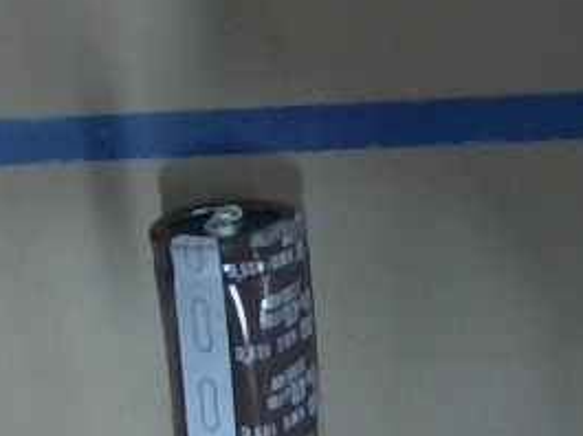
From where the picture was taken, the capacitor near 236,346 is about 19.0 centimetres away.
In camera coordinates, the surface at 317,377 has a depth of 20.9 centimetres.
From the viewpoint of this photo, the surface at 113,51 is 20.6 centimetres away.
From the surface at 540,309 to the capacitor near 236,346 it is 6.7 centimetres.
